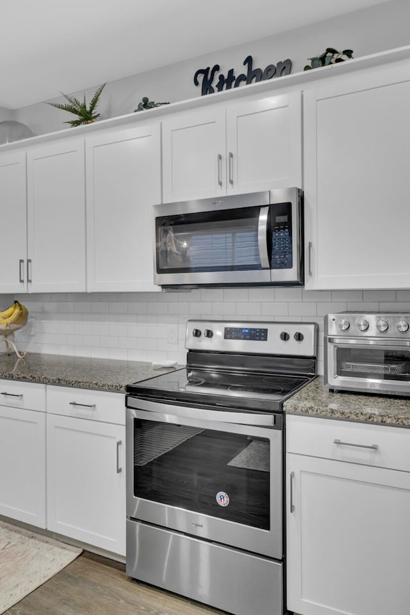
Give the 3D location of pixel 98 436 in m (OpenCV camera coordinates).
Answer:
(-0.52, 0.63, 2.20)

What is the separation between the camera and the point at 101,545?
2.19 m

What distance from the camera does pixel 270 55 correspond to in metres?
2.47

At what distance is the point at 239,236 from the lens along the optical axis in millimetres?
2152

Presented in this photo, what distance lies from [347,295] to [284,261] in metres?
0.44

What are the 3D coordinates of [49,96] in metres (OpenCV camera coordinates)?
(-1.12, -1.52, 3.26)

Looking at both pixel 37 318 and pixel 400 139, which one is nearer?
pixel 400 139

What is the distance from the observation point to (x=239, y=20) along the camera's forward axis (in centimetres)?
233

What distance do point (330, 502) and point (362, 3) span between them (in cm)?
227

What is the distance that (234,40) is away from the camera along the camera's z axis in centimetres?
251

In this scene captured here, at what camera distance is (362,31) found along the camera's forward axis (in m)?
2.24

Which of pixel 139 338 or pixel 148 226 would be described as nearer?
pixel 148 226

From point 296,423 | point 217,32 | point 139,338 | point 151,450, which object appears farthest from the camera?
point 139,338

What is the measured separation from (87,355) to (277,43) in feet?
7.28

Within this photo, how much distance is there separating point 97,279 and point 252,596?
1750mm

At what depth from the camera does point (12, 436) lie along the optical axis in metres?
2.51

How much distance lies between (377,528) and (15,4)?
278 centimetres

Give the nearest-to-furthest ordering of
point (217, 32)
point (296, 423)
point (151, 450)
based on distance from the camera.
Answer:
point (296, 423) → point (151, 450) → point (217, 32)

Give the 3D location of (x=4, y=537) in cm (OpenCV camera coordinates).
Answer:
(-110, 126, 247)

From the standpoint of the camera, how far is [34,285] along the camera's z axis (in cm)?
288

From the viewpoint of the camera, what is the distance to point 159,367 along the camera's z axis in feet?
8.48

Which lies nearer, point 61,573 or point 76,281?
point 61,573

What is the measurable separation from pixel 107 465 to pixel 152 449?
0.29m
